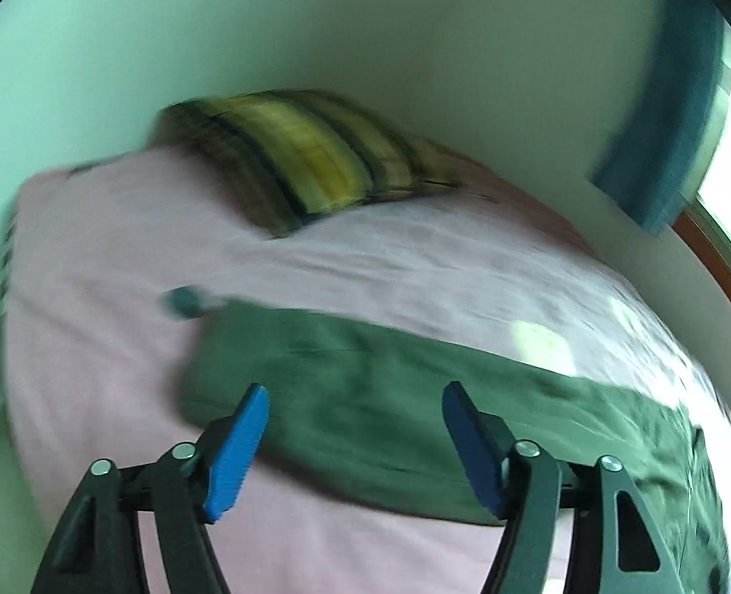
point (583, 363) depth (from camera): 32.7 centimetres.
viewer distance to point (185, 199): 32.0 centimetres.
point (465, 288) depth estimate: 34.3 centimetres.
